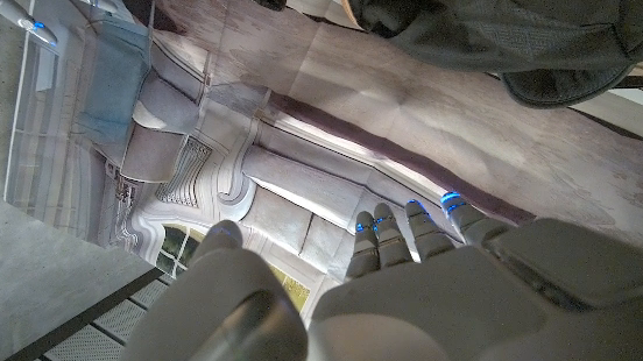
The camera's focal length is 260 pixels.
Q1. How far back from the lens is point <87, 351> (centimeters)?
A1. About 118.4cm

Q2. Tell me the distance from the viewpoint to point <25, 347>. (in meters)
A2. About 1.117m

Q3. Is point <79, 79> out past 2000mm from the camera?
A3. No

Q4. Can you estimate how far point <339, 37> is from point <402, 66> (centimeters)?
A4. About 14.9cm

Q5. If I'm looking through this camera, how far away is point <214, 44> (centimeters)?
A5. About 65.9cm

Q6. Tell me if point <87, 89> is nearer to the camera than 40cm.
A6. No

